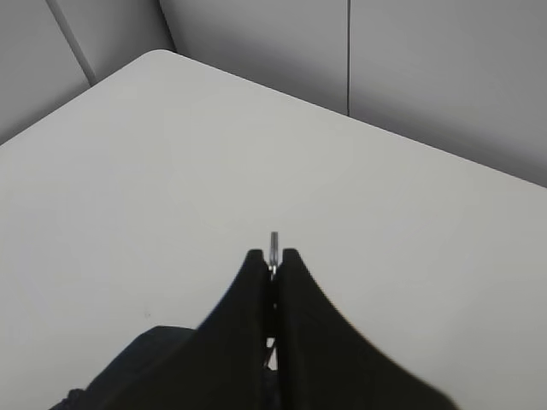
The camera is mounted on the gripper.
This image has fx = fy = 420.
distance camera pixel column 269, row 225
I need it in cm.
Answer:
In camera coordinates, pixel column 269, row 225 has a depth of 41.2 cm.
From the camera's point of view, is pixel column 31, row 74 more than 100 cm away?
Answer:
no
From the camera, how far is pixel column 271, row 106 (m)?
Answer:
Seen from the camera, pixel column 271, row 106 lies at a depth of 0.534 m.
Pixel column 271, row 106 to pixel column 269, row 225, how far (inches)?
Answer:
The actual distance between pixel column 271, row 106 and pixel column 269, row 225 is close to 7.4 in.
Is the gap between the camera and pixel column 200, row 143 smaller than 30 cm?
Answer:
no
